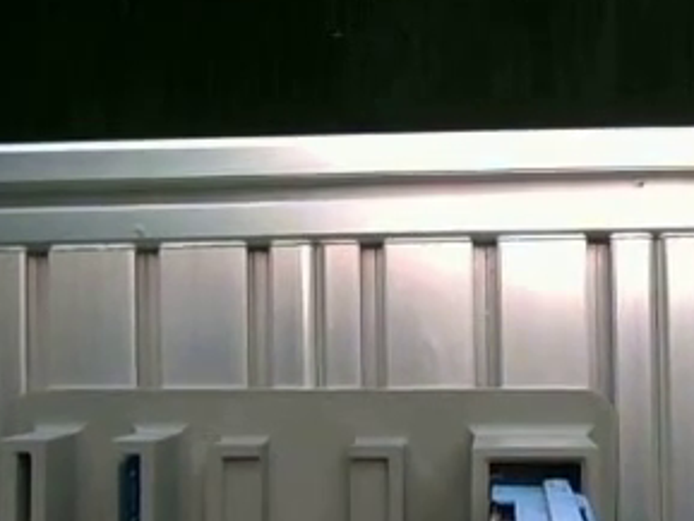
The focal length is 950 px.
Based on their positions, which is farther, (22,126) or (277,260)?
(22,126)

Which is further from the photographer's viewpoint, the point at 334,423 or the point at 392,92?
the point at 392,92

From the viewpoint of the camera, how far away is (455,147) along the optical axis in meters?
0.331

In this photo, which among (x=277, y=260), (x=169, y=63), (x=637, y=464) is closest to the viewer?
(x=637, y=464)

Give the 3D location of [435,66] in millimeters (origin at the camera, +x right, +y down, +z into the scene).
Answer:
(109, -233, 1151)

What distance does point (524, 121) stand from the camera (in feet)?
3.699

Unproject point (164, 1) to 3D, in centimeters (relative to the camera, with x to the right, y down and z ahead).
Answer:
(-21.8, -31.7, 122.1)

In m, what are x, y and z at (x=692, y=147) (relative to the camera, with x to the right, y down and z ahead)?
(0.120, -0.040, 0.319)

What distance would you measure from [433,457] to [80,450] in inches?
4.74

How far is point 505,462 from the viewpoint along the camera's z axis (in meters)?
0.291

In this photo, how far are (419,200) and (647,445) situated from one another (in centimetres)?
11.6

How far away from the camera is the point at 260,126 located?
1189 mm

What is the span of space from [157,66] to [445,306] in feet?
3.150

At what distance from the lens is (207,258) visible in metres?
0.343

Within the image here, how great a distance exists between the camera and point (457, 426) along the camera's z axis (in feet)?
1.038

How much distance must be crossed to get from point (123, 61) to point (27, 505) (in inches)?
38.33

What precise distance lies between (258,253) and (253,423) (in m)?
0.060

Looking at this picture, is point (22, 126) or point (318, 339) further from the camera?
point (22, 126)

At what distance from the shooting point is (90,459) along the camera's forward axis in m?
0.336

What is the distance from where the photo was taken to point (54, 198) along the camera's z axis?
35.3 cm

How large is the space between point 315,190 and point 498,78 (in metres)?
0.843

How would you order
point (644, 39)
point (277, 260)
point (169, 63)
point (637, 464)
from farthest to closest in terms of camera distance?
point (169, 63) → point (644, 39) → point (277, 260) → point (637, 464)

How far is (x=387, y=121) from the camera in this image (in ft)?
3.804
